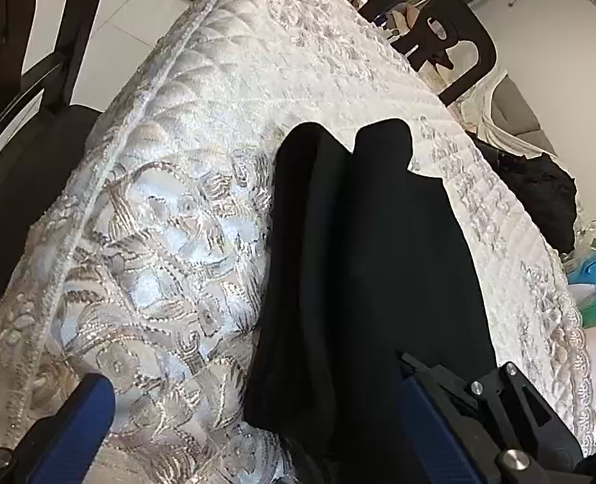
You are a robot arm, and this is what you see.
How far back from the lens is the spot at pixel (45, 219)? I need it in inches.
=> 5.8 inches
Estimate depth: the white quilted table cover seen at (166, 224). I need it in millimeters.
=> 151 millimeters
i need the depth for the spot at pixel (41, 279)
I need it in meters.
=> 0.119 meters
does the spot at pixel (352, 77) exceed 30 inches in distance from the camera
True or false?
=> false
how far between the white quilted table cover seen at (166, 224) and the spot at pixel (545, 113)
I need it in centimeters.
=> 313.9 centimeters
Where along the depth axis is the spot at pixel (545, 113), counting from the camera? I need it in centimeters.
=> 242.7 centimeters
